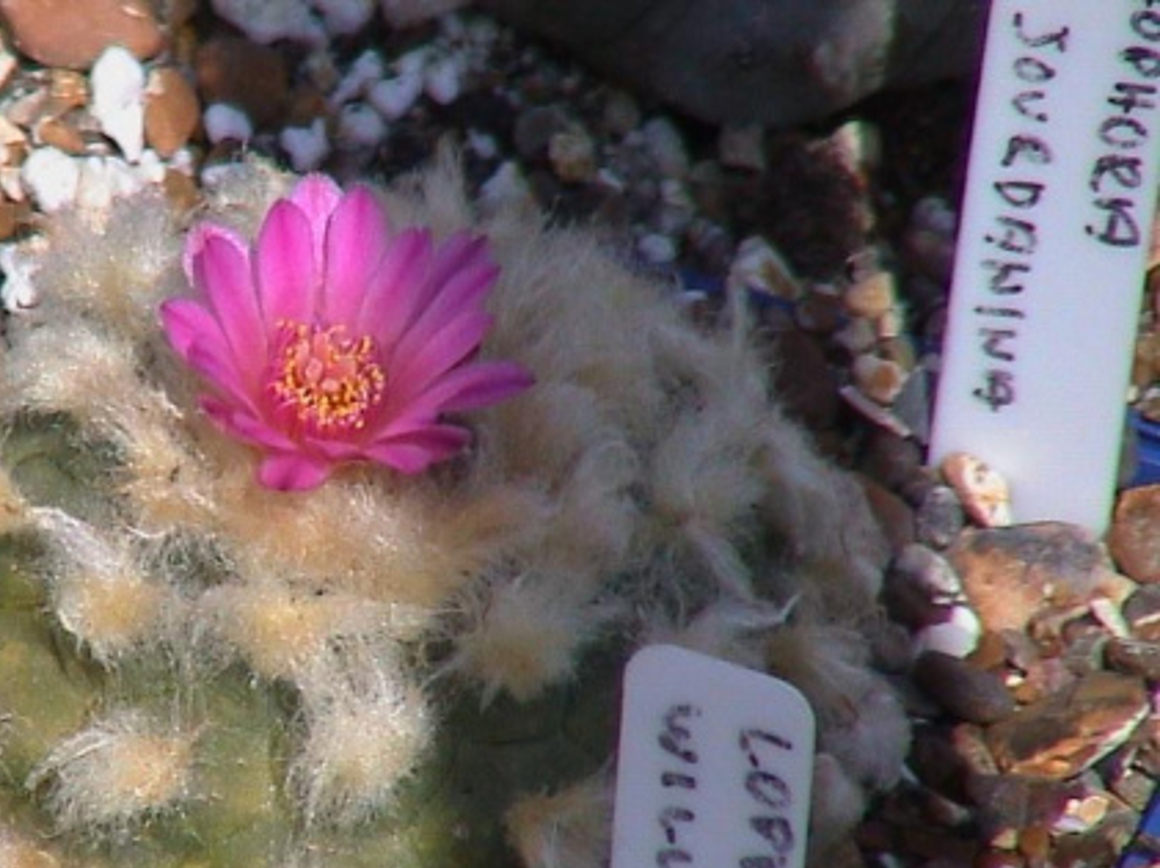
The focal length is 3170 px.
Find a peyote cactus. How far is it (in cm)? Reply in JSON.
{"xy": [318, 621], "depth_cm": 22.3}
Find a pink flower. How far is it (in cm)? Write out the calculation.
Pixel: (340, 337)
Endpoints: (163, 304), (530, 381)
Size in the image = √((530 − 163)² + (381 − 304)²) = 375 px
Actual size ≈ 2.7 cm
Distance from the camera = focal length × actual size ÷ size in the image = 3170 × 2.7 ÷ 375 = 22.8 cm
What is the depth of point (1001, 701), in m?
0.273
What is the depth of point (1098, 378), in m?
0.282
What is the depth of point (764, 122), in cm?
32.5
